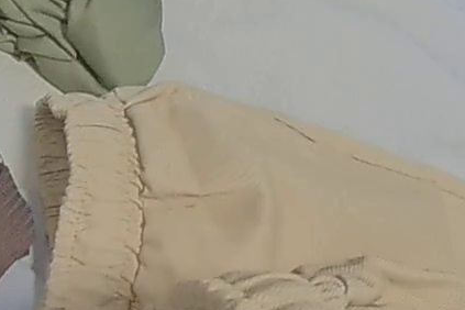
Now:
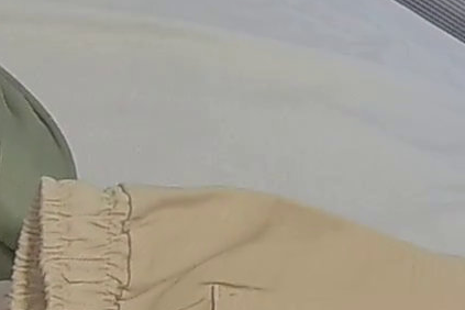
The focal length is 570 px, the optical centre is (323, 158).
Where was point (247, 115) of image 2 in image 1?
[316, 14]
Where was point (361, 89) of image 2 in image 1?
[421, 22]
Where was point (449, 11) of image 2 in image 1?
out of view
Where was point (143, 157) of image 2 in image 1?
[218, 23]
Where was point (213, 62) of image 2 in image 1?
out of view
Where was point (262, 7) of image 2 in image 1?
out of view
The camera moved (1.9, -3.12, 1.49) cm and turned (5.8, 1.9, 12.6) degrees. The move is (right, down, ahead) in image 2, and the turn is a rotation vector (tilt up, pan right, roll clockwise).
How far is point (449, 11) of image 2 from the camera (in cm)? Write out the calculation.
In image 1: out of view, so can't triangulate
Depth by eye ≈ 144.8 cm
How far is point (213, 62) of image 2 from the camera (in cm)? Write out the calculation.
In image 1: out of view, so can't triangulate
Depth by eye ≈ 47.6 cm
